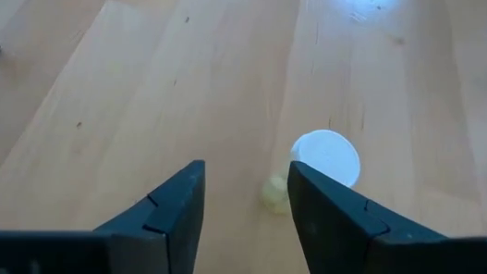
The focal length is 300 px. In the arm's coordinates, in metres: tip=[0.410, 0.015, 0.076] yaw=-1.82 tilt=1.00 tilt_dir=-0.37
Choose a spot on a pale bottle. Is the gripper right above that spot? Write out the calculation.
Pale bottle: pixel (327, 159)
Going straight down, the gripper lands at: (217, 232)
Gap right in the image ≈ 0.034 m
Gap up in the image ≈ 0.011 m
Image right, in the arm's axes = (cos(yaw), sin(yaw)) = (cos(-1.82), sin(-1.82)) = (-0.247, -0.969)
Image up, in the arm's axes = (-sin(yaw), cos(yaw)) = (0.969, -0.247)
Move = gap right · image right + gap up · image up = 0.034 · (-0.247, -0.969) + 0.011 · (0.969, -0.247) = (0.002, -0.036) m
Target = tip + move = (0.410, 0.015) + (0.002, -0.036) = (0.412, -0.021) m
Length of the move = √(0.002² + (-0.036)²) = 0.036 m
Lined up (within 0.02 m)? 0.036 ≥ 0.02, so no
